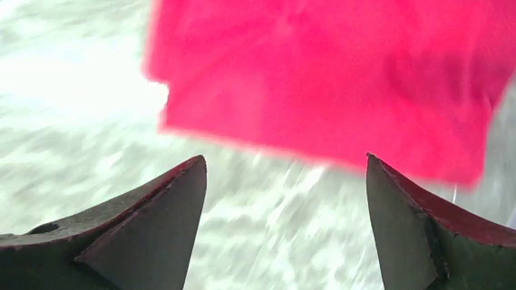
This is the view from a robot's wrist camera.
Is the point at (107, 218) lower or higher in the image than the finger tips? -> lower
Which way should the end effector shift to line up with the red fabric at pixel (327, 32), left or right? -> right
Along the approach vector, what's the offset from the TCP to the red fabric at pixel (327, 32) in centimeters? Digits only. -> 9
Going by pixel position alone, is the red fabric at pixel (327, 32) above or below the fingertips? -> above
